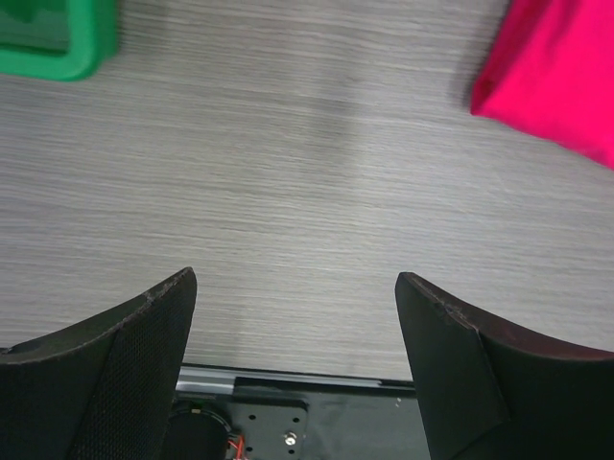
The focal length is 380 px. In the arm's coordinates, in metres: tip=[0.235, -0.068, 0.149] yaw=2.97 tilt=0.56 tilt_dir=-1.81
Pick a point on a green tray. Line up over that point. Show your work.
Green tray: pixel (52, 38)
Spot straight below the gripper: (294, 197)
Offset right in the picture ≈ -0.153 m
Offset up in the picture ≈ 0.106 m
Picture right, in the arm's axes = (cos(yaw), sin(yaw)) = (cos(2.97), sin(2.97)) = (-0.985, 0.171)
Picture up, in the arm's axes = (-sin(yaw), cos(yaw)) = (-0.171, -0.985)
Move = offset right * picture right + offset up * picture up = -0.153 * (-0.985, 0.171) + 0.106 * (-0.171, -0.985) = (0.133, -0.131) m
Target = tip + move = (0.235, -0.068) + (0.133, -0.131) = (0.368, -0.199) m
Length of the move = sqrt(0.133^2 + (-0.131)^2) = 0.187 m
Lined up before moving (within 0.02 m)? 0.187 >= 0.02, so no
